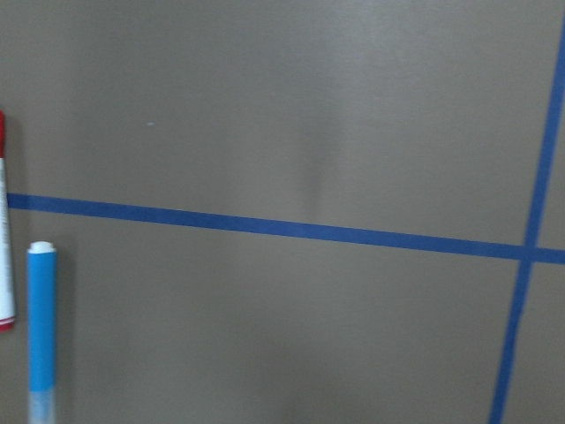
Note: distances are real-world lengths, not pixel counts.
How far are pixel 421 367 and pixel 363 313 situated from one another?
57mm

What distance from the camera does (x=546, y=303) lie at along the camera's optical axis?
0.939 feet

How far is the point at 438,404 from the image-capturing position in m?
0.288

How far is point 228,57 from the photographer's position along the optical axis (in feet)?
0.878

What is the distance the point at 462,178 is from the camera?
27.8cm

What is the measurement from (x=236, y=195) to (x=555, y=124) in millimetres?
224

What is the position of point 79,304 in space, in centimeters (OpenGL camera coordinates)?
(-13.8, -6.3, -27.5)

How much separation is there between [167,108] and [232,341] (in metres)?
0.163

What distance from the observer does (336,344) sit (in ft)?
0.929

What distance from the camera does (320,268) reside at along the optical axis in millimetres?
279

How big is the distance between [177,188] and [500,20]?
24.3cm

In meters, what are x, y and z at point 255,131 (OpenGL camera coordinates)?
(-0.018, 0.053, -0.271)

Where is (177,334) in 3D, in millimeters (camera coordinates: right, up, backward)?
(-72, -85, -279)

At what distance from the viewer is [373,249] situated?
11.01 inches

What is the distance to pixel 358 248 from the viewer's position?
27.9 centimetres

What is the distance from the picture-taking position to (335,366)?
0.932 feet

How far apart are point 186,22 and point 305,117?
0.098m

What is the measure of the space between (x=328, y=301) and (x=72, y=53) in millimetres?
236
